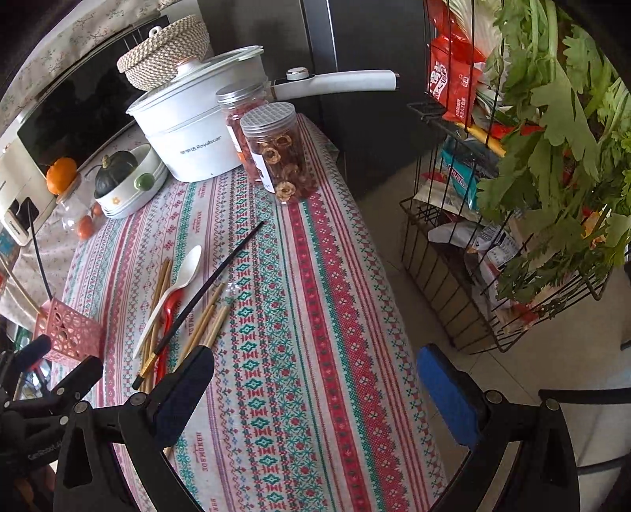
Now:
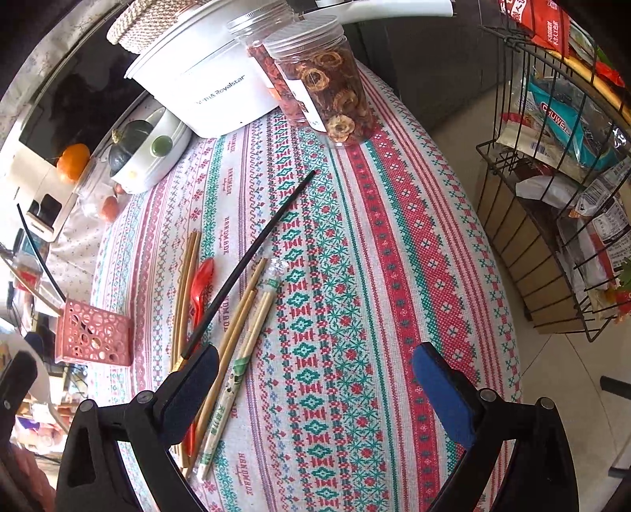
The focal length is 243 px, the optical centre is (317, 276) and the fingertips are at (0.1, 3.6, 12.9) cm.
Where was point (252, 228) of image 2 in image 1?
[214, 261]
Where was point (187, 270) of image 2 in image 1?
[160, 289]
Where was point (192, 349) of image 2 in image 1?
[162, 349]
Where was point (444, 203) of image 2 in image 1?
[352, 248]
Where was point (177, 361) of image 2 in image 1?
[147, 360]
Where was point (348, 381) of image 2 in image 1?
[279, 367]
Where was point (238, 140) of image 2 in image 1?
[207, 188]
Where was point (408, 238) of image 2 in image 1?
[323, 271]
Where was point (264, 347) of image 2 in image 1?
[220, 345]
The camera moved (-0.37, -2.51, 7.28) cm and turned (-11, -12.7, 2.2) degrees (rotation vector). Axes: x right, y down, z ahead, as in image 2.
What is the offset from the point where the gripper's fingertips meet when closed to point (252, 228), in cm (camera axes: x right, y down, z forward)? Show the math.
In image 1: (214, 261)
Lens distortion: too large to triangulate
Estimated depth ≈ 20.6 cm
Right of the camera ≈ -5.7 cm
Down from the camera ≈ -4.2 cm
From the fingertips = (right, down, depth) − fingertips = (-5.7, -4.2, 20.6) − (0.1, 3.6, 12.9) = (-5.8, -7.8, 7.7) cm
Would closing now pinch that exact spot? no
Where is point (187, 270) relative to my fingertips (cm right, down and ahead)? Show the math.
In image 1: (160, 289)
Lens distortion: too large to triangulate
Estimated depth ≈ 21.9 cm
Right of the camera ≈ -13.0 cm
Down from the camera ≈ -0.6 cm
From the fingertips = (right, down, depth) − fingertips = (-13.0, -0.6, 21.9) − (0.1, 3.6, 12.9) = (-13.1, -4.2, 9.0) cm
Would closing now pinch that exact spot? no
